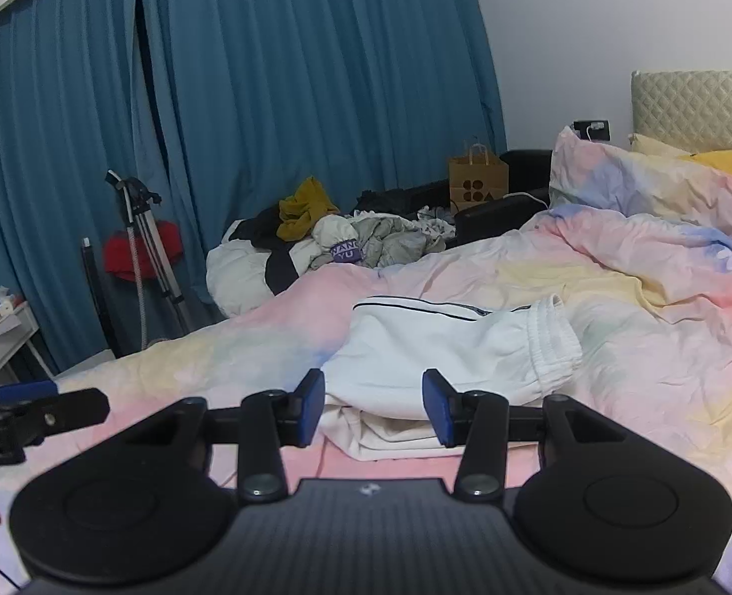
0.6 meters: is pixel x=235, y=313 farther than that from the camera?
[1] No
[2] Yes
2
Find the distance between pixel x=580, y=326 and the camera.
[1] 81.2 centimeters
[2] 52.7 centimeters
2
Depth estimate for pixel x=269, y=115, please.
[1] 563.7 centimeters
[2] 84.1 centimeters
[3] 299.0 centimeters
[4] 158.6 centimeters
4
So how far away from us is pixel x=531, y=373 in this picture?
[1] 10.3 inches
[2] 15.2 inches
2
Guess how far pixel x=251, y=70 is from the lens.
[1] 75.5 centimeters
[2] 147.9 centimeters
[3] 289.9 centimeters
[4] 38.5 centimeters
2
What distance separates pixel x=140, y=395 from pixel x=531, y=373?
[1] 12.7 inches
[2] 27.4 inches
2
